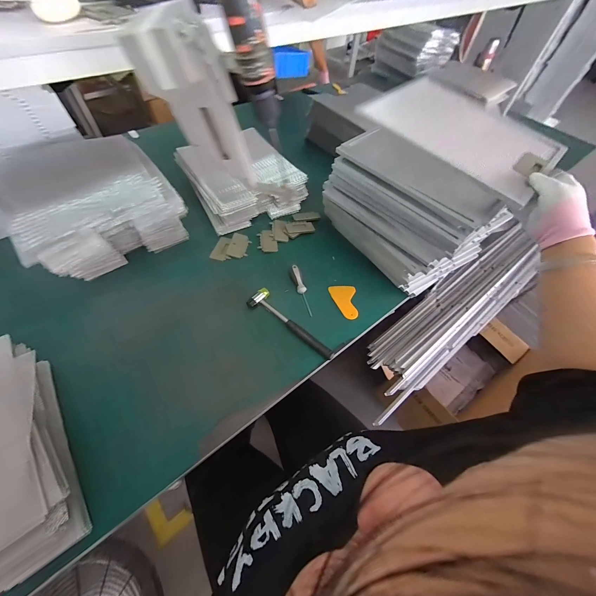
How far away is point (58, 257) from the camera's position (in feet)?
1.67

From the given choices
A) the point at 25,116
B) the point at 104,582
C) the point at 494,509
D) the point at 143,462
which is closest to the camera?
the point at 494,509

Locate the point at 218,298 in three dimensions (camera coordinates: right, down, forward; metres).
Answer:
(-0.220, 0.000, 0.738)

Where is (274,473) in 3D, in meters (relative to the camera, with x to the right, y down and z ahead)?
(-0.058, 0.442, 0.673)

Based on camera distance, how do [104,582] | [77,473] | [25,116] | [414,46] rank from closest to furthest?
[77,473]
[25,116]
[104,582]
[414,46]

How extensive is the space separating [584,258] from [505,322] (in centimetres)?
86.8

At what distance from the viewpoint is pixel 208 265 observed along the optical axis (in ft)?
2.40

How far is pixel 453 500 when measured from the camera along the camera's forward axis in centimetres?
12.2

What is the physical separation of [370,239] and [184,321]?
1.710ft

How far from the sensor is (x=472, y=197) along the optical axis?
0.45 metres

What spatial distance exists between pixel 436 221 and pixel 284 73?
41.73 inches

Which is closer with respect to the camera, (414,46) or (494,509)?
(494,509)

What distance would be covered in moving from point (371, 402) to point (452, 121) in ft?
3.21

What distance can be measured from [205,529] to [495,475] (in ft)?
2.35

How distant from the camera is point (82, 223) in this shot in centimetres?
52.6

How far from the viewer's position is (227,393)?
27.60 inches

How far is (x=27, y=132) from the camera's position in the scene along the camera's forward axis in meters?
0.68

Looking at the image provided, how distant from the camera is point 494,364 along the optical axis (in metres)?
1.10

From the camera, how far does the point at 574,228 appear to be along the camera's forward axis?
385mm

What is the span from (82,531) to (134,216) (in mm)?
542

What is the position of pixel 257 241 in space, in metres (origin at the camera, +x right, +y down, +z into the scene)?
(-0.120, -0.164, 0.782)

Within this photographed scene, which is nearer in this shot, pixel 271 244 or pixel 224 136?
pixel 224 136

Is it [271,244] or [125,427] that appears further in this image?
[271,244]
